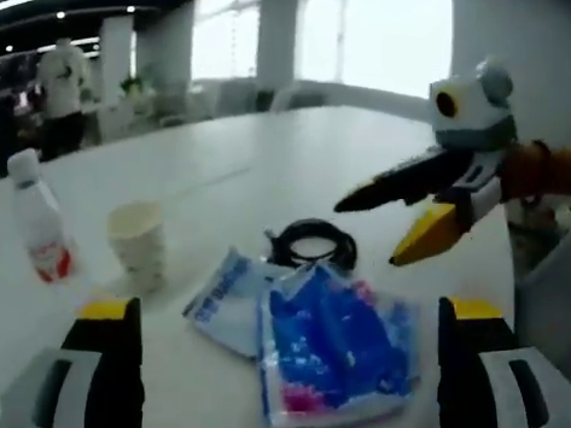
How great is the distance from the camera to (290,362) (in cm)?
16.9

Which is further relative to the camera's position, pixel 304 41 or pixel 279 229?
pixel 304 41

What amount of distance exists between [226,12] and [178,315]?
4.186m

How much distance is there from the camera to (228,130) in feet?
3.082

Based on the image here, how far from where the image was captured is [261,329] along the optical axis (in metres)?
0.205

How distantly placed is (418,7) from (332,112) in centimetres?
150.4

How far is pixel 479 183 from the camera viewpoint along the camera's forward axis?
0.419ft

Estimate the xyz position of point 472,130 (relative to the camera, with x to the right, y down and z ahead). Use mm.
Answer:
(151, -64, 158)

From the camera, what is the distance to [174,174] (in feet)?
1.763

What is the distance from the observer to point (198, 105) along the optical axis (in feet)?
8.590

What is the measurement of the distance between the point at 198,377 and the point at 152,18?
267.75 inches

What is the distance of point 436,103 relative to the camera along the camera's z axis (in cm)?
17.9

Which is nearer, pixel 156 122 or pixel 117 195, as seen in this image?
pixel 117 195

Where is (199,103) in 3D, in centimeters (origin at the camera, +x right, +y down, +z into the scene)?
(-98.7, -125.1, 261.2)

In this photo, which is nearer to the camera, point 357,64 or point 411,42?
point 411,42

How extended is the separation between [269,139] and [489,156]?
739mm

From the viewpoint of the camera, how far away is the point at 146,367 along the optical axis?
0.170 meters

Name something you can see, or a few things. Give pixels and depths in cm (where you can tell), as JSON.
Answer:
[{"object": "coiled black cable", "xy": [310, 245]}, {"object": "paper cup", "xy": [139, 247], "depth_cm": 21.7}, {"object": "clear water bottle", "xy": [39, 226]}, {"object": "blue packet", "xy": [336, 343], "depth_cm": 17.2}, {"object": "white table", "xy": [290, 151], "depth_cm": 71.9}, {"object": "paler blue-and-white packet", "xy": [223, 302], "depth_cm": 23.5}]
